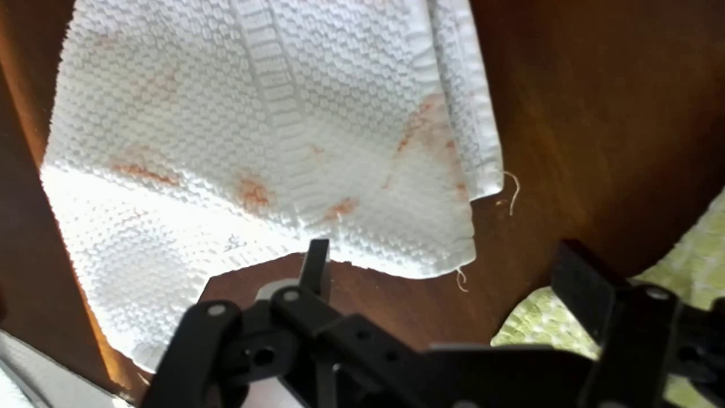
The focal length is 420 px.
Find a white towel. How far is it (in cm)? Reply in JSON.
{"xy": [254, 114], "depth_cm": 17.9}
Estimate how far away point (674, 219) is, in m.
0.188
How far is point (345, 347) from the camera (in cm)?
8.7
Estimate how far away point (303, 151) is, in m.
0.181
